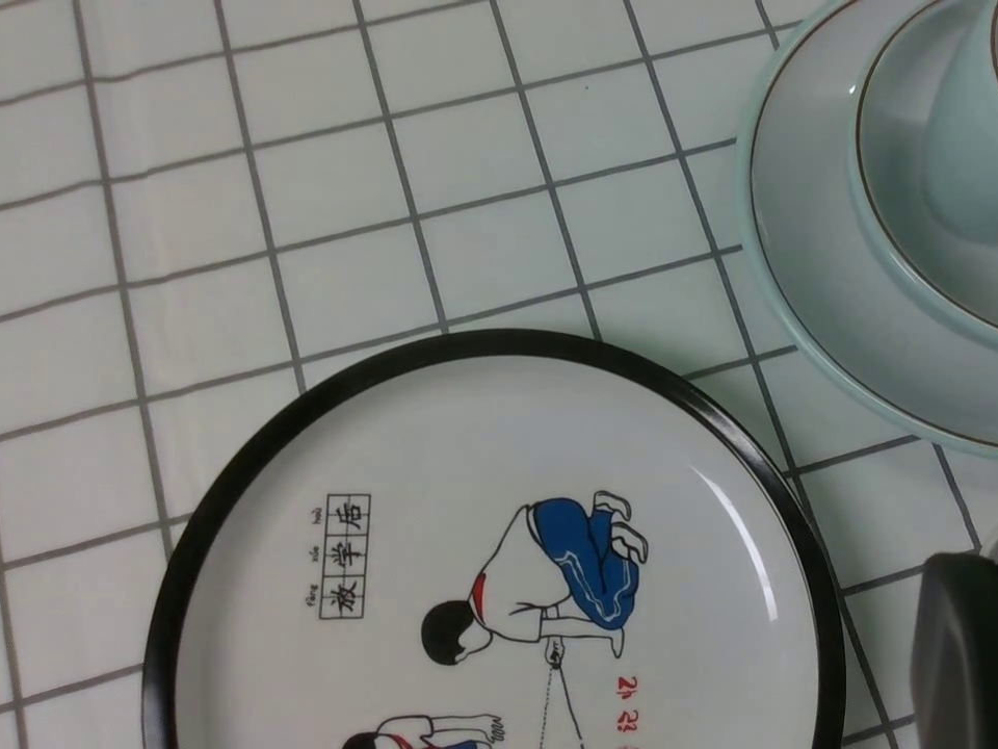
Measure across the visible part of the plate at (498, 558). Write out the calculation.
Real span ≈ 17.7 cm
Edge pixels: (181, 539), (815, 539)
Span in pixels = 815 − 181 = 634 px
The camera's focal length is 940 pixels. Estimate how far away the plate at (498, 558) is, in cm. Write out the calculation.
Depth = focal length × real span / span in pixels = 940 × 17.7 / 634 = 26.2 cm
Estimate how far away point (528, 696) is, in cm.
27.0
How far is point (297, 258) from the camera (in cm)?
30.9
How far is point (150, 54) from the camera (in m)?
0.33
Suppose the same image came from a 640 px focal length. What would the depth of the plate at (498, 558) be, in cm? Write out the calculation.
Depth = focal length × real span / span in pixels = 640 × 17.7 / 634 = 17.9 cm
